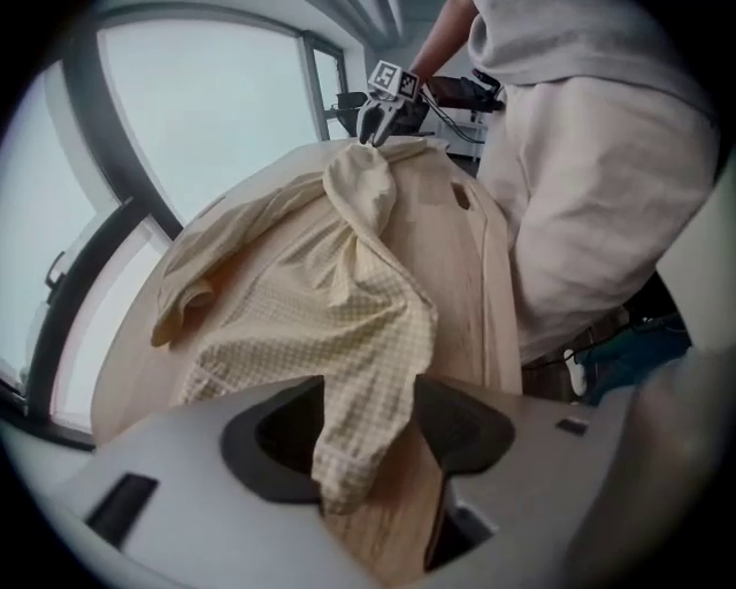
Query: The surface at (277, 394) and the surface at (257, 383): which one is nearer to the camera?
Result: The surface at (277, 394) sits closer.
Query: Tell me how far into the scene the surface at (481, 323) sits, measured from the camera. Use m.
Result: Its depth is about 0.137 m.
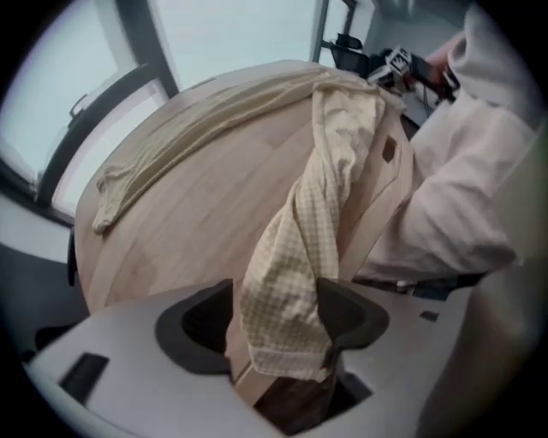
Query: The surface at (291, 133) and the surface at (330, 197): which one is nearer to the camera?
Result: The surface at (330, 197) sits closer.
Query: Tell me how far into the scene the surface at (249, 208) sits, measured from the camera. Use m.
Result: Its depth is about 0.148 m.
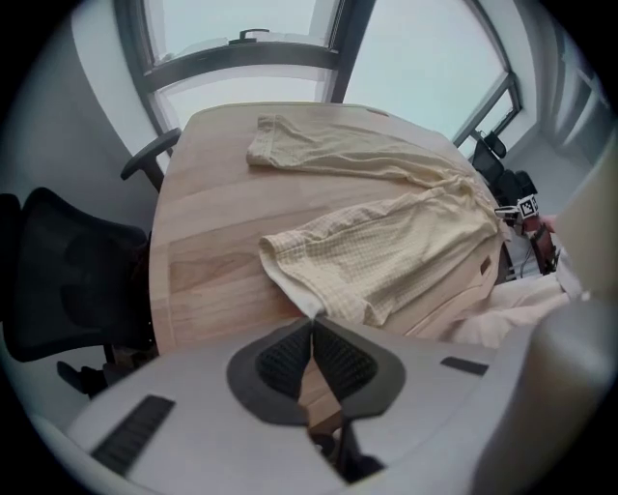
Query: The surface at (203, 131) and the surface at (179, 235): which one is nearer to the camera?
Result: The surface at (179, 235) sits closer.
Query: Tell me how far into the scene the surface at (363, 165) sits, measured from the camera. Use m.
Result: Its depth is about 0.271 m.
